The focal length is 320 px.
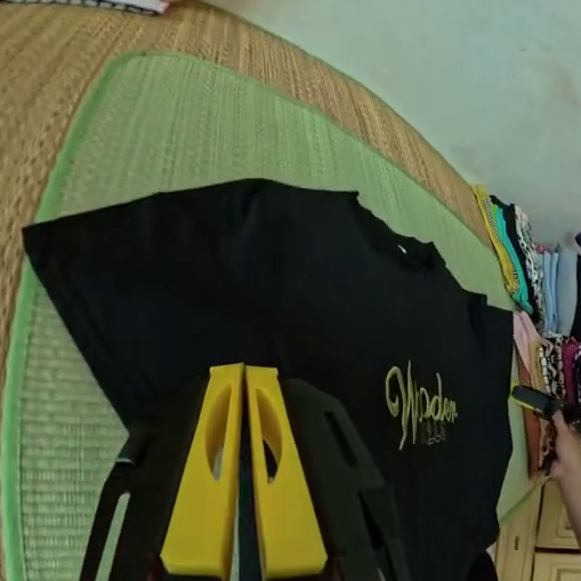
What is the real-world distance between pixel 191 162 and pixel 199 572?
1.080 ft

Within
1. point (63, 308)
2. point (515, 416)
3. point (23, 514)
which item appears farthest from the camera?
point (515, 416)

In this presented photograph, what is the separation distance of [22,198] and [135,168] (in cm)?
10.1

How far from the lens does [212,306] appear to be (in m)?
0.262

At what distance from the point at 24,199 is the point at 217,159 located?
19.1 centimetres

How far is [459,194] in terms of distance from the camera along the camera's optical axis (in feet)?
2.922

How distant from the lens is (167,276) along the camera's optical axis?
0.249 m

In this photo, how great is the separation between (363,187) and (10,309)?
0.474 meters

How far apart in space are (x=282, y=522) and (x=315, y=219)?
34.1 centimetres

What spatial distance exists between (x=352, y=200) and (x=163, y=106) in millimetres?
263

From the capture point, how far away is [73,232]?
0.684 feet

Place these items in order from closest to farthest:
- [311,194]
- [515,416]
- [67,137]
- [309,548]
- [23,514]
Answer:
[309,548]
[23,514]
[67,137]
[311,194]
[515,416]

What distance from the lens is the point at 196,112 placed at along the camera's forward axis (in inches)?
13.54

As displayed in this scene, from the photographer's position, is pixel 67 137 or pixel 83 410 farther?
pixel 67 137

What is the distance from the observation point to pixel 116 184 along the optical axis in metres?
0.248

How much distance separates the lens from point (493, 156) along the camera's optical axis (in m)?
0.911

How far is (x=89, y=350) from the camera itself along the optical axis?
18.3 centimetres

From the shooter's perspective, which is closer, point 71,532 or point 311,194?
point 71,532

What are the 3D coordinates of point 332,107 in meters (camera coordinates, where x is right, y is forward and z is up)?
(0.083, 0.562, 0.340)

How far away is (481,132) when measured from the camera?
2.741 ft

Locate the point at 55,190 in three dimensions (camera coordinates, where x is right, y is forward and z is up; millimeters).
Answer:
(-180, 214, 93)

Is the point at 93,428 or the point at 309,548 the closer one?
the point at 309,548

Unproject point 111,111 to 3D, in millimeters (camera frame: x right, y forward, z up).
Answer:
(-168, 277, 193)
